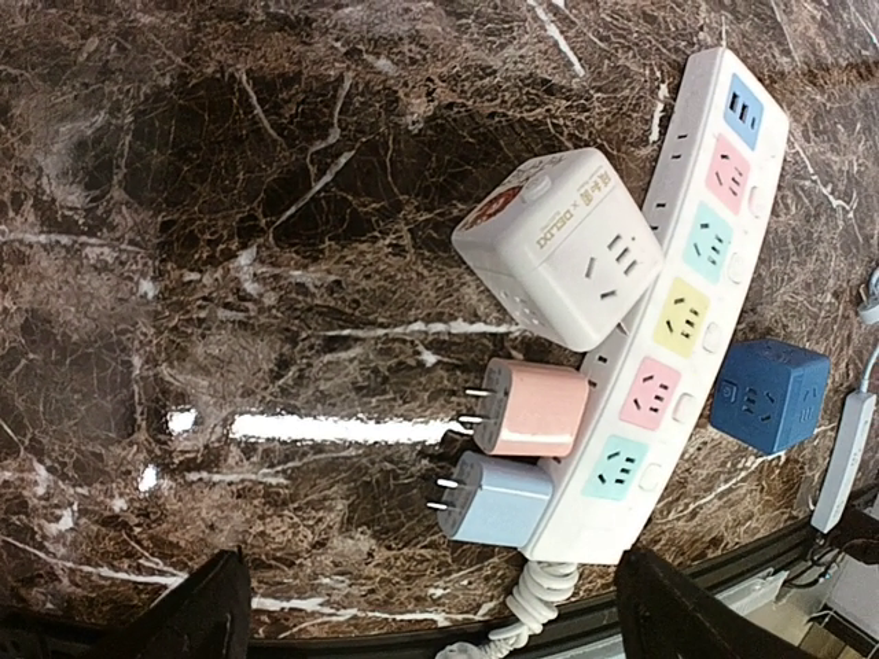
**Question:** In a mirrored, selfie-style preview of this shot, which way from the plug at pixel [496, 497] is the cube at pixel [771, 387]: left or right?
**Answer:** left

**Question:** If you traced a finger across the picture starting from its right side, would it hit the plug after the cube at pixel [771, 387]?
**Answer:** yes

